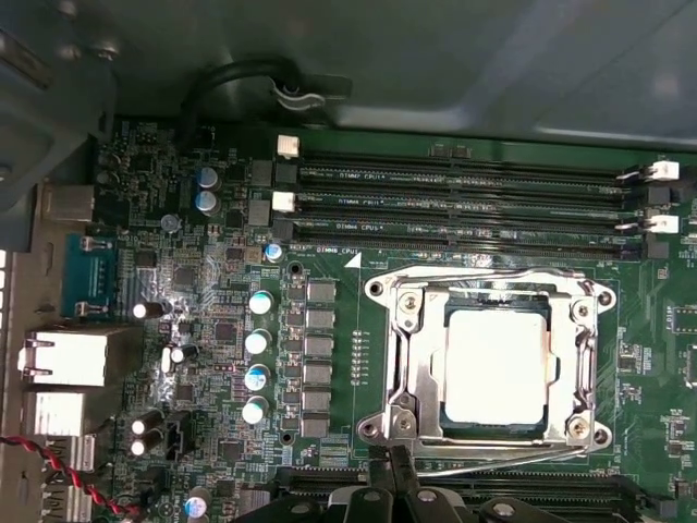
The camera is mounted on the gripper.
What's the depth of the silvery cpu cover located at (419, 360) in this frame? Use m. 0.165 m
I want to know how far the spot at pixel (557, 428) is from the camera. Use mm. 166 mm
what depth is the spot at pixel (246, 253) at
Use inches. 6.6 in
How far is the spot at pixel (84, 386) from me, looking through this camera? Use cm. 14.2 cm
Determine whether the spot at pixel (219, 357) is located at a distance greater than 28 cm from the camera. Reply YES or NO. NO
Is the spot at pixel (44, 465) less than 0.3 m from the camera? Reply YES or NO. YES
